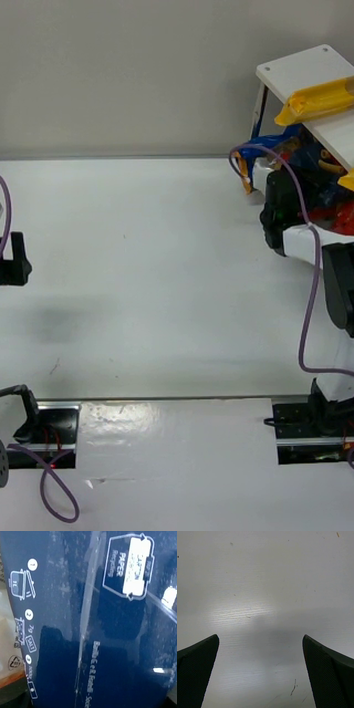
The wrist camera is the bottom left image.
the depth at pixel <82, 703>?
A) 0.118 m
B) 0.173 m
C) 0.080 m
C) 0.080 m
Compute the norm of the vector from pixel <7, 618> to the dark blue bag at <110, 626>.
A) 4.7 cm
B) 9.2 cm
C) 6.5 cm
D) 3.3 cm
B) 9.2 cm
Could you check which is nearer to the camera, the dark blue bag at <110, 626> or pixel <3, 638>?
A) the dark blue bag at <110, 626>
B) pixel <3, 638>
A) the dark blue bag at <110, 626>
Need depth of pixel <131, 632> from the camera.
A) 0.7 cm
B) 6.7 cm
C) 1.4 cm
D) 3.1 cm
B) 6.7 cm
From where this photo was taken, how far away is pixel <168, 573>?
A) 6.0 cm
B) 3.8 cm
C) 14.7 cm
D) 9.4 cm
A) 6.0 cm
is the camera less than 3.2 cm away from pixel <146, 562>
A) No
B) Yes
A) No
